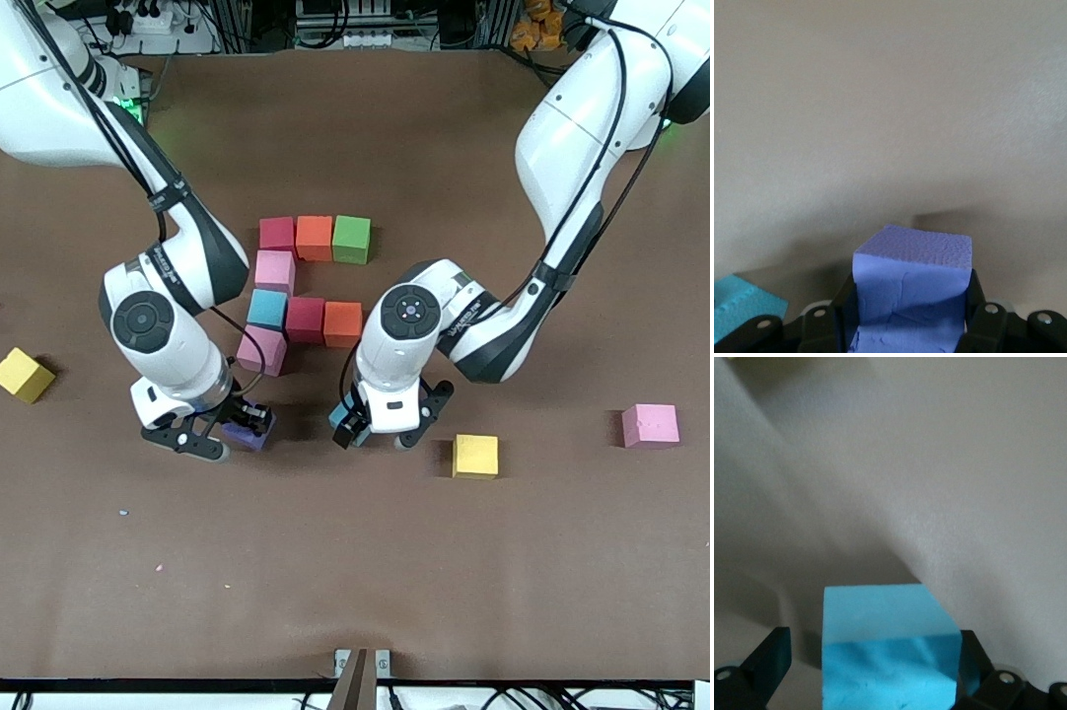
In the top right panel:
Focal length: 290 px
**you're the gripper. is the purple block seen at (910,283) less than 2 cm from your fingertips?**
No.

